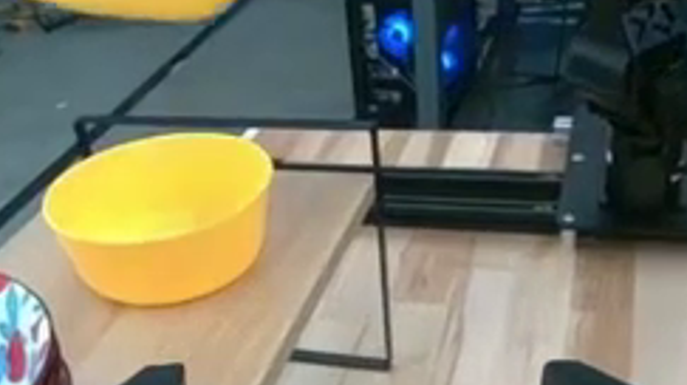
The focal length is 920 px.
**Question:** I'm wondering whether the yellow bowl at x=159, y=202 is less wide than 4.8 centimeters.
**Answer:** Nope.

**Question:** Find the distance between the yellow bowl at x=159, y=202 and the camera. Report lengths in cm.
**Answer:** About 49.0 centimeters.

